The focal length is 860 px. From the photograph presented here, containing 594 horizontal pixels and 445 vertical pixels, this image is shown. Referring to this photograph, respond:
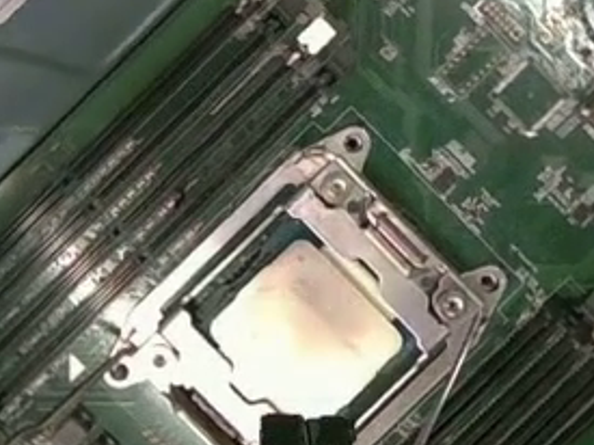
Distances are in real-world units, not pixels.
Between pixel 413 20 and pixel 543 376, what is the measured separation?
107mm

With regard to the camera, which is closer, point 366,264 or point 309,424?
point 309,424

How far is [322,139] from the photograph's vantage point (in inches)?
9.64

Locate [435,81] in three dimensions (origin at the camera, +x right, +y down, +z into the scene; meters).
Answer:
(0.039, -0.041, 0.244)

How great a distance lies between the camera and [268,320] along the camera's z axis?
0.242m

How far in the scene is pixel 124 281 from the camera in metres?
0.245

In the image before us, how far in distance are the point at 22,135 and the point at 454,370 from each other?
5.40 inches

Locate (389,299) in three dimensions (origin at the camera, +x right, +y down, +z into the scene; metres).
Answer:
(0.026, 0.021, 0.244)

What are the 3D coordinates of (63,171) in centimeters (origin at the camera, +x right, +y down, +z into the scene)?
(-6.6, -1.4, 24.1)

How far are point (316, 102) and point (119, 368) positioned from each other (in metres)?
0.095

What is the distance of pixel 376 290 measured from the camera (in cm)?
24.4

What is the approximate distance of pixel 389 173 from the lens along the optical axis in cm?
24.7

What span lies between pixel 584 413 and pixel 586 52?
102mm

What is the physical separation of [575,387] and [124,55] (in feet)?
0.519

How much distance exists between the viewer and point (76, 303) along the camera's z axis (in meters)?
0.247

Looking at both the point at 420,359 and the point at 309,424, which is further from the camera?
the point at 420,359

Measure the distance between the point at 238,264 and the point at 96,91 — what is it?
0.209 ft

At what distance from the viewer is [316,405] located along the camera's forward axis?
0.809 feet

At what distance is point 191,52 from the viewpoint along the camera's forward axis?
0.779 ft

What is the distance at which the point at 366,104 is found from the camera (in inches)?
9.62

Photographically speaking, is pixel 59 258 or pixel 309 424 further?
pixel 59 258
